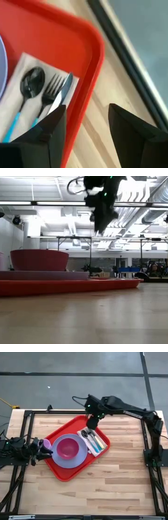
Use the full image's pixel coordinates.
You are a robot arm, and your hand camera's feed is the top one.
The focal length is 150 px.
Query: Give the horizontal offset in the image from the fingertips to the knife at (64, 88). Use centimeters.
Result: left 2.8 centimeters
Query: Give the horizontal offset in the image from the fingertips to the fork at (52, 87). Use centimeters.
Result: left 5.0 centimeters
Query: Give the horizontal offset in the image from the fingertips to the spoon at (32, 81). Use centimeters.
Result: left 8.4 centimeters
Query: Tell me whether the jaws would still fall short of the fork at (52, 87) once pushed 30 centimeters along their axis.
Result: no
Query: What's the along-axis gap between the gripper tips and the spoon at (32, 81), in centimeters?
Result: 16.3 centimeters
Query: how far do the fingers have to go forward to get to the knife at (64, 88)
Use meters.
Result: 0.178 meters
